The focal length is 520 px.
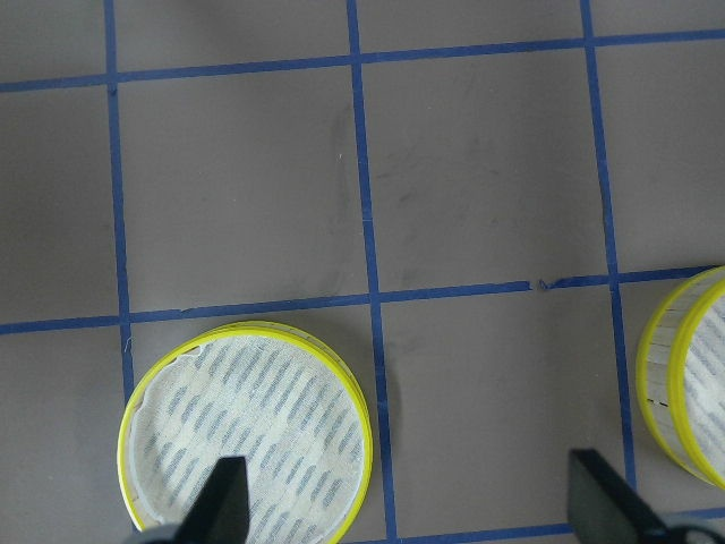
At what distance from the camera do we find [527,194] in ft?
1.71

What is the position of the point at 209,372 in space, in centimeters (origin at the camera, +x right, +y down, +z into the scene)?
(-14.8, 9.6, 48.3)

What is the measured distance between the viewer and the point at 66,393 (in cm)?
50.9

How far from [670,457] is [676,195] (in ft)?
0.86

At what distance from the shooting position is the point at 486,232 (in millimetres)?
520

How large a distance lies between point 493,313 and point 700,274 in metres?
0.21

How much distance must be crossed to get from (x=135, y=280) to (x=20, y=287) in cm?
11.3

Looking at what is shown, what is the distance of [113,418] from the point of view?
50.9cm

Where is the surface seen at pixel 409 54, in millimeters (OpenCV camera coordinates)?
(40, -214, 524)

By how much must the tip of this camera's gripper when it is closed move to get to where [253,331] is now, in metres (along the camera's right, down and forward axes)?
(-0.111, -0.005, 0.295)

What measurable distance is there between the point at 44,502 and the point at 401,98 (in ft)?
1.74

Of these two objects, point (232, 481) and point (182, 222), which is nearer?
point (232, 481)

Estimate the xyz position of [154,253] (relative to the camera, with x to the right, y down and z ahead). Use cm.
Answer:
(-21.1, -1.5, 51.5)

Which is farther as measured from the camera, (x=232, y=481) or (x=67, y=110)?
(x=67, y=110)

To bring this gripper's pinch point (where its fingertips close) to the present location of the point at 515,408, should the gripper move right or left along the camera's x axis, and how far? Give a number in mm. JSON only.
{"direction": "right", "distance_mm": 134}

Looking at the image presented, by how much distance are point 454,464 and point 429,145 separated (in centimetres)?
31.5

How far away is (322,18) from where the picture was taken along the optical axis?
524 millimetres

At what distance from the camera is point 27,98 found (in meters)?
0.52

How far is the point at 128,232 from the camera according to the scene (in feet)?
1.69

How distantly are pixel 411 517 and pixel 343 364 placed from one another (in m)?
0.16

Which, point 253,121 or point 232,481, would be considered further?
point 253,121

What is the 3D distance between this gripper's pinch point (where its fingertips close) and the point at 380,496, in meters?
0.39

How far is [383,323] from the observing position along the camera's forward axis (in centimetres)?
51.6

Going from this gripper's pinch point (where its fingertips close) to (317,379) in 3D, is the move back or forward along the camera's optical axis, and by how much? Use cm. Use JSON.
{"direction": "forward", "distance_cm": 32.5}

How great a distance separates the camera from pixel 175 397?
0.48 m
